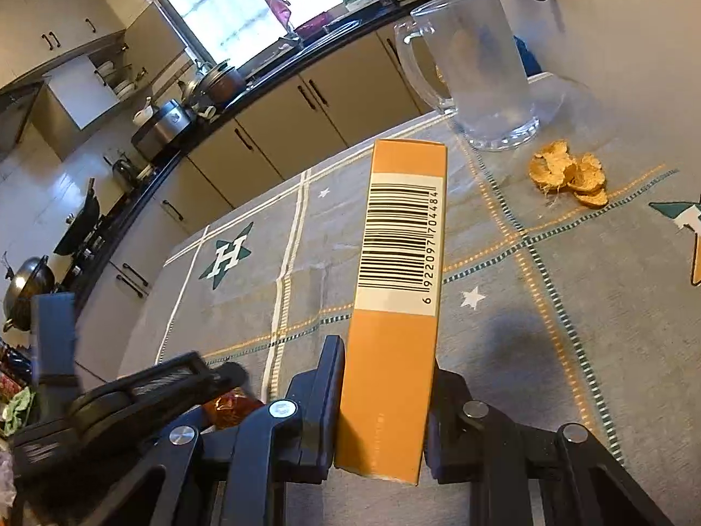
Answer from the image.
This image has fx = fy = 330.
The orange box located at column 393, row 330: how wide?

22 millimeters

